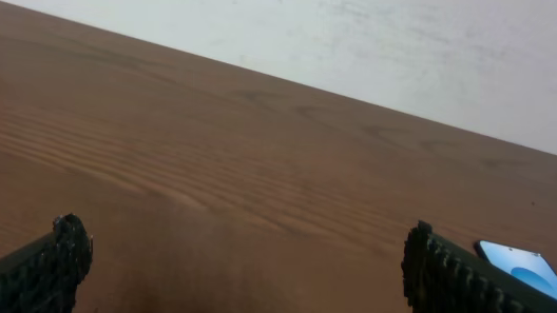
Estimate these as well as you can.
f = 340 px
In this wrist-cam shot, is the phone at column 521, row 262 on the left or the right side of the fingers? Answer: right
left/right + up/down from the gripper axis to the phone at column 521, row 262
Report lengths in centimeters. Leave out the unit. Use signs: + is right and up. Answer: 28.5, -20.8
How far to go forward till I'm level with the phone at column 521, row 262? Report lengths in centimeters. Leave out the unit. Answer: 18.3
